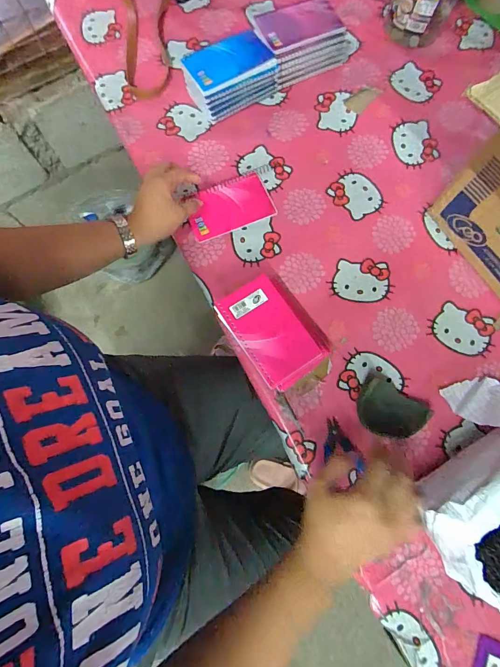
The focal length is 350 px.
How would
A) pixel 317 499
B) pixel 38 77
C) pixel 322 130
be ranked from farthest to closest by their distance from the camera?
pixel 38 77 > pixel 322 130 > pixel 317 499

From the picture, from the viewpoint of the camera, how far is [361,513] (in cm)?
33.4

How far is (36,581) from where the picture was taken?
187 mm

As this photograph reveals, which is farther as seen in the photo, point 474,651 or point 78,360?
point 474,651

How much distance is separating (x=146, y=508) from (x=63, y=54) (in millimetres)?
1023

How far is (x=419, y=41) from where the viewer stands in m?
0.62

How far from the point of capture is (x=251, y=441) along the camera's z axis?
0.52m

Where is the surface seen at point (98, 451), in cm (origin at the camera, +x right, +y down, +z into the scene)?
(-10.5, 8.2, 24.4)

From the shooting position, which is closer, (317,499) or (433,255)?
(317,499)

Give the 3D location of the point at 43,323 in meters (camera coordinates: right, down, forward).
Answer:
(-0.156, -0.008, 0.261)

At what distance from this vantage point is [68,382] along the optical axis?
0.815ft

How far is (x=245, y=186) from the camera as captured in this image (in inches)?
21.80

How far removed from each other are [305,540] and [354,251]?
1.284ft

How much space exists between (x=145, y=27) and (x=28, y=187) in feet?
1.84

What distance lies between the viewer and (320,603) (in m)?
0.33

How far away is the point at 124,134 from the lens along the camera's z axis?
57.7 cm

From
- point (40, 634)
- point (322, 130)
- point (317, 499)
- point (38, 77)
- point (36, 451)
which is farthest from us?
point (38, 77)

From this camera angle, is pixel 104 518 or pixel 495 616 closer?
pixel 104 518

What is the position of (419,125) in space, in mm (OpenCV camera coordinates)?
(282, -348, 584)

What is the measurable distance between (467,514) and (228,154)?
0.58m

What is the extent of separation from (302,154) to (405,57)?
0.902ft

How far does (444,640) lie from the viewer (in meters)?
0.42

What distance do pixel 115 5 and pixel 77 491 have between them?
84.0cm
